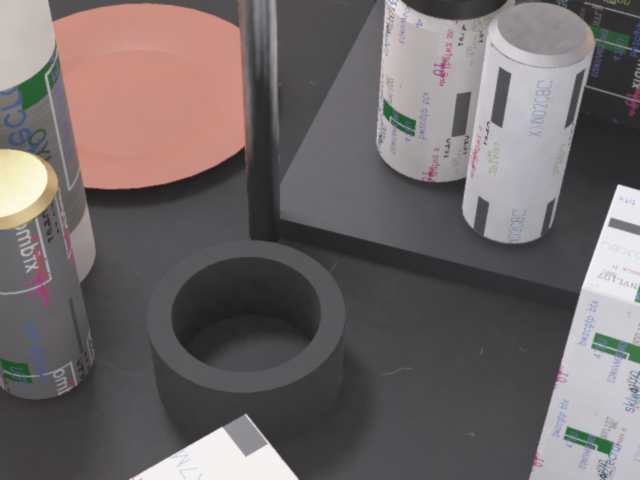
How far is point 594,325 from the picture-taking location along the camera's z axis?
0.424 meters

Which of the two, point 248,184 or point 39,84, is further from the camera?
point 248,184

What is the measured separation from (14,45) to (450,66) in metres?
0.231

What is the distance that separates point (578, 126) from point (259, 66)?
0.247m

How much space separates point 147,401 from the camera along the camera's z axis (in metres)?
0.586

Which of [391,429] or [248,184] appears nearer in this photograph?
[391,429]

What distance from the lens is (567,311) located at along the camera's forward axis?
0.633m

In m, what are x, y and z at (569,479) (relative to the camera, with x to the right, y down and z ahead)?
(0.110, 0.106, 0.496)

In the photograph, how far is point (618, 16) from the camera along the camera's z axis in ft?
2.190

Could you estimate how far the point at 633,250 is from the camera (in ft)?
1.397

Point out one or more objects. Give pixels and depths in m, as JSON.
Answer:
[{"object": "can", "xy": [525, 120], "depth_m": 0.574}]

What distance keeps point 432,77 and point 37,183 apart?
9.00 inches

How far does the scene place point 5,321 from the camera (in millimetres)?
535

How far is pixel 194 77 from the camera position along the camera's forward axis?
2.519ft

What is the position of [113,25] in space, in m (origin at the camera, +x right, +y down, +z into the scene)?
(-0.147, -0.152, 0.796)

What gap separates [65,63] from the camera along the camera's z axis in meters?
0.773

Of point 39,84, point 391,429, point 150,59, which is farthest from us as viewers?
point 150,59

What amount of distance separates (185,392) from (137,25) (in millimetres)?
343
